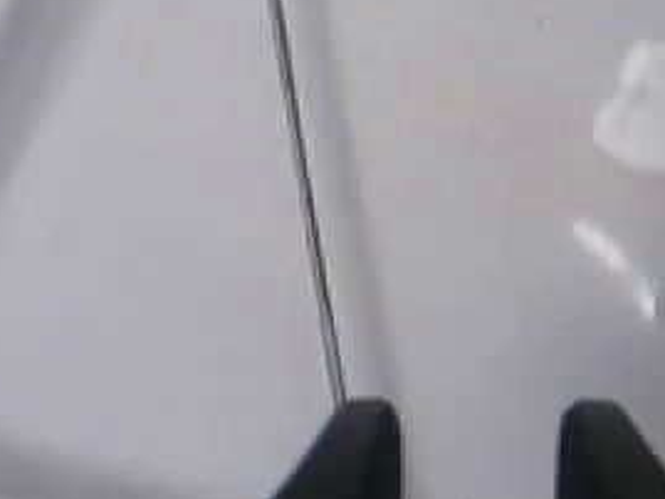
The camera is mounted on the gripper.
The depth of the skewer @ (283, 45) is 9.9in.
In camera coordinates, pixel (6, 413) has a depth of 9.0in.
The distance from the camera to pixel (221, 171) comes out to 9.5in.
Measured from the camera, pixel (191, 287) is 9.2in away.
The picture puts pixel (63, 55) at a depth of 9.8in.
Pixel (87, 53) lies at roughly 9.9in from the camera.
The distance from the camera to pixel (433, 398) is 8.9in.
